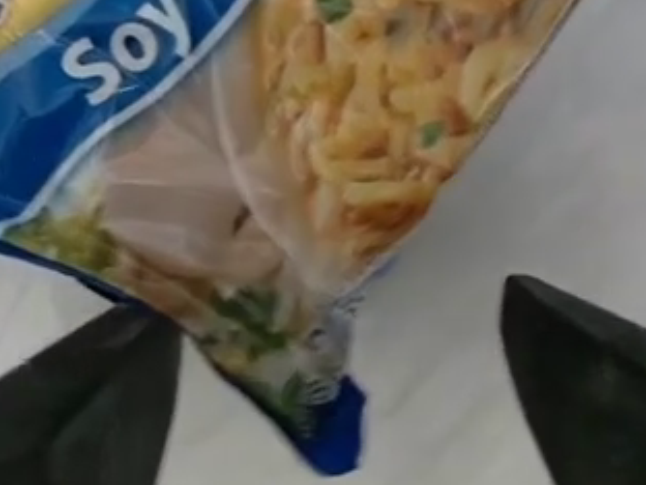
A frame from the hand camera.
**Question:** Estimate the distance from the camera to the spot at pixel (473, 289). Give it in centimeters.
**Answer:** around 13 cm

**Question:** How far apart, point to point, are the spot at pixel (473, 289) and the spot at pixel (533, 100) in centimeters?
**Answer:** around 4 cm

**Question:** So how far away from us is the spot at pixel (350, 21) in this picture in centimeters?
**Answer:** around 8 cm

